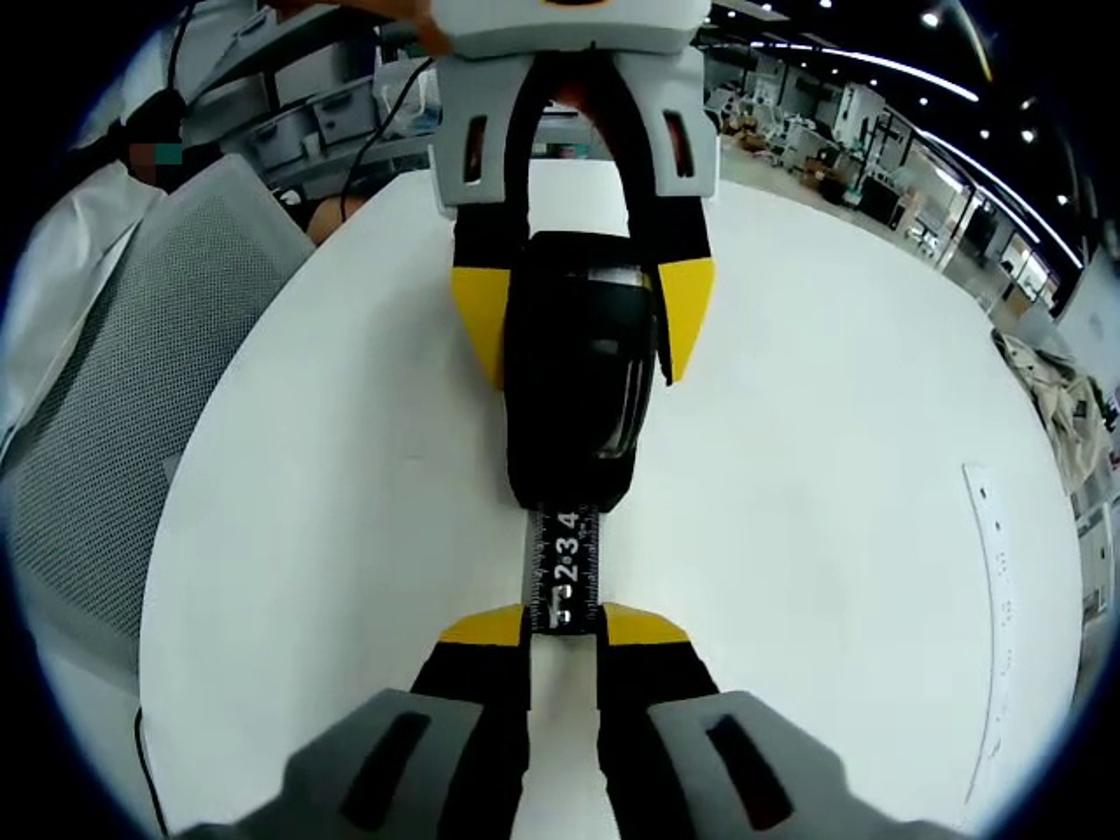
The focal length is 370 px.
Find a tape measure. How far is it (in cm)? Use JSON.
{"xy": [566, 534], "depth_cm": 12.5}
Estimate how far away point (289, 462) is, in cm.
15.4
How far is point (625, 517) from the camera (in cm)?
14.8
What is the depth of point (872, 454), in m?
0.167
